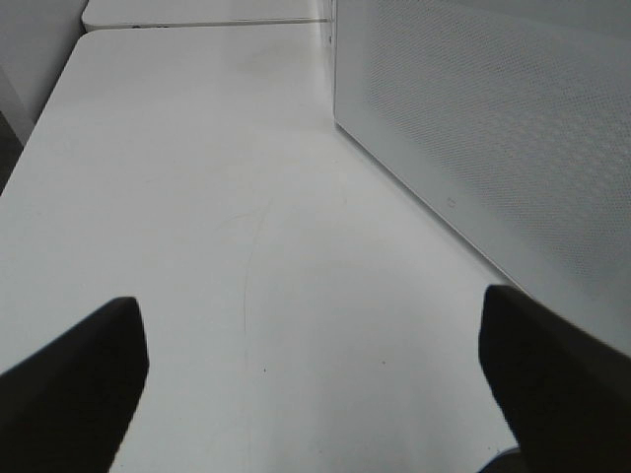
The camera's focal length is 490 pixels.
Estimate how far from the lens point (x=582, y=240) is.
1. 3325 mm
2. 706 mm
3. 326 mm
4. 1532 mm
3.

Could you estimate how far point (x=321, y=146) is from the camera?
1. 530 mm
2. 1059 mm
1.

Which one is less deep in the scene, point (x=591, y=246) or point (x=465, y=131)?
1. point (x=465, y=131)
2. point (x=591, y=246)
2.

Give me the depth of point (x=95, y=318).
1. 52 mm
2. 207 mm
3. 104 mm
3.

what depth is point (x=511, y=353) at
1. 200 mm
2. 107 mm
2.

Depth to point (x=76, y=93), please.
1. 338 mm
2. 609 mm
3. 1097 mm
2.

